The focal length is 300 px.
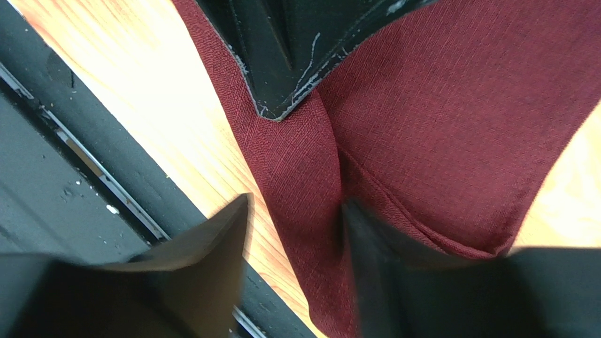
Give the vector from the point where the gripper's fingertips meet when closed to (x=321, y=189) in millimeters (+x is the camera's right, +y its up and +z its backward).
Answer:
(13, 6, -1)

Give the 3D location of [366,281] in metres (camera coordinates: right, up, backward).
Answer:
(0.022, -0.035, -0.093)

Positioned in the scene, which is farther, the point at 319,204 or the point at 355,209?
the point at 319,204

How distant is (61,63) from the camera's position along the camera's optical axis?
176 mm

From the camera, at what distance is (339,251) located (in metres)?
0.158

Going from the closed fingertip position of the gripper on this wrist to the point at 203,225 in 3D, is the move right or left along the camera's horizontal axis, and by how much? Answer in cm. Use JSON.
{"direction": "left", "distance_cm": 3.1}

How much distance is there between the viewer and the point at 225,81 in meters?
0.156

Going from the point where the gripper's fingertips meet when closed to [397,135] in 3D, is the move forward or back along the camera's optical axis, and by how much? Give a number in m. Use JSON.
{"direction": "forward", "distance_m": 0.019}

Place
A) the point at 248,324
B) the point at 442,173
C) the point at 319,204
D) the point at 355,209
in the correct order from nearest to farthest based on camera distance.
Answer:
the point at 355,209 < the point at 319,204 < the point at 442,173 < the point at 248,324

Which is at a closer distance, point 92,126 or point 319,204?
point 319,204

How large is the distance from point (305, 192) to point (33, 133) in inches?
6.36

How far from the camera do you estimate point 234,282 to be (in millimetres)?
108

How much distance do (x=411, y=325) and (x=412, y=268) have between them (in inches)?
0.48

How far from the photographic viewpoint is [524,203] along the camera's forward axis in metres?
0.176

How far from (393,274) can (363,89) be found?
0.120m

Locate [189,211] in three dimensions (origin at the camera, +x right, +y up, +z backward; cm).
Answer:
(-6.6, -2.7, -18.7)

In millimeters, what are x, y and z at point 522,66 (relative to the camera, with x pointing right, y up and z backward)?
(121, 54, -160)

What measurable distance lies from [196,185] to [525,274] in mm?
170

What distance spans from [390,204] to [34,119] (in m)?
0.212

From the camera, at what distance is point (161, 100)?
16.9cm

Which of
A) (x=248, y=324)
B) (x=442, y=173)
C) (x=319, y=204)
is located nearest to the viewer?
(x=319, y=204)

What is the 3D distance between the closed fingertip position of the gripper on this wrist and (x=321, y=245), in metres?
0.027

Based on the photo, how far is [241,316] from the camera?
0.669 feet

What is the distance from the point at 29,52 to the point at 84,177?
0.256 ft

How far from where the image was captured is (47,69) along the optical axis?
179 mm

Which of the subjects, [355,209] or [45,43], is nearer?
[355,209]

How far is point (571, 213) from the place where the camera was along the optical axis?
0.587 ft
